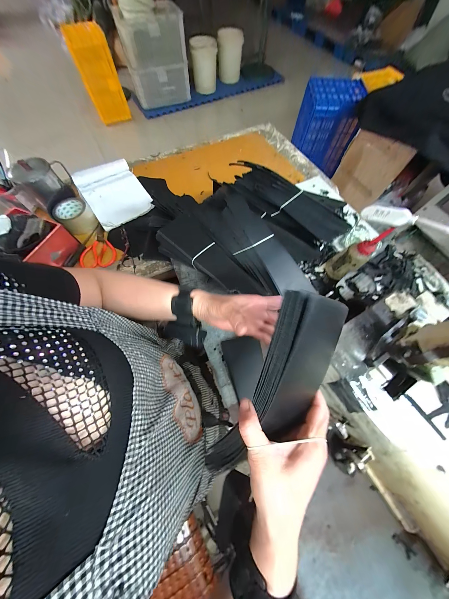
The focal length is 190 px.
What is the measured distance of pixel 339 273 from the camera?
0.489 meters

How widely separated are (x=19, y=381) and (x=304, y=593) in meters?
0.525

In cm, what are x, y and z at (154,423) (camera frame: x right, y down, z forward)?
(-6.9, 12.2, 18.8)

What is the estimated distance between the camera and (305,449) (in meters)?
0.179

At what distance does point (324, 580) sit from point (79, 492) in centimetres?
45.8

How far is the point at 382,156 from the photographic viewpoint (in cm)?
119.3

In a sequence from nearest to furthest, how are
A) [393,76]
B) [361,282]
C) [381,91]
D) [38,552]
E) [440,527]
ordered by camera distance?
1. [38,552]
2. [440,527]
3. [361,282]
4. [381,91]
5. [393,76]

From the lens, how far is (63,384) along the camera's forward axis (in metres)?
0.148

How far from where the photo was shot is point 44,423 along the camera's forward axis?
0.435 feet

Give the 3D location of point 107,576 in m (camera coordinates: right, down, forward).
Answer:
(-0.071, 0.168, 0.116)

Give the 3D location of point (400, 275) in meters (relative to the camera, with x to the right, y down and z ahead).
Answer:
(0.486, -0.066, 0.527)

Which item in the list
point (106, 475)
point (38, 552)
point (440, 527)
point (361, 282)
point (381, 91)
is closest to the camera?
point (38, 552)

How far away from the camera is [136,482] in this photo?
0.494 feet

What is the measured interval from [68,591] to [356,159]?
189.7cm

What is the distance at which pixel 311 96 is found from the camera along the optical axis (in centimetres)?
138.0

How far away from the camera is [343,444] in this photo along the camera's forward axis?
367 millimetres

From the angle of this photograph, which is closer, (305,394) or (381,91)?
(305,394)

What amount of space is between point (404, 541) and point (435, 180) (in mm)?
2093

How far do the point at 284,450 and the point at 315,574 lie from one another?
346 mm

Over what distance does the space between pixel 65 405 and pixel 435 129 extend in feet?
5.916

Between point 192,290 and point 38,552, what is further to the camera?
point 192,290

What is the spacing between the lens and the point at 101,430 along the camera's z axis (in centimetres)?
14.9
